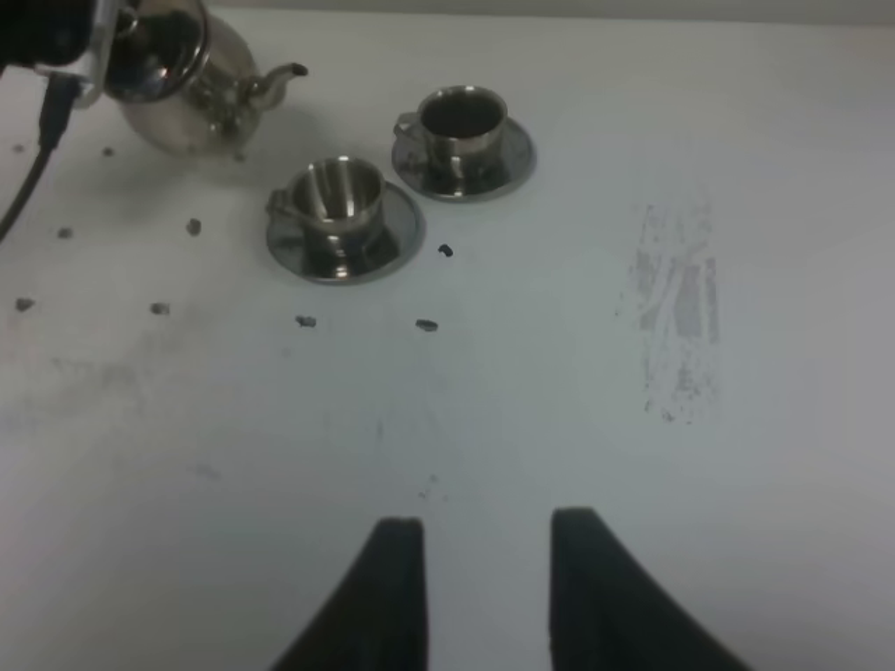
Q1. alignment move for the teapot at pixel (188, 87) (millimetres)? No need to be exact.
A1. left: 129 mm; up: 21 mm

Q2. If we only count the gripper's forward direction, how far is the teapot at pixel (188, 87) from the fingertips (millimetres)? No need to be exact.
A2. 371 mm

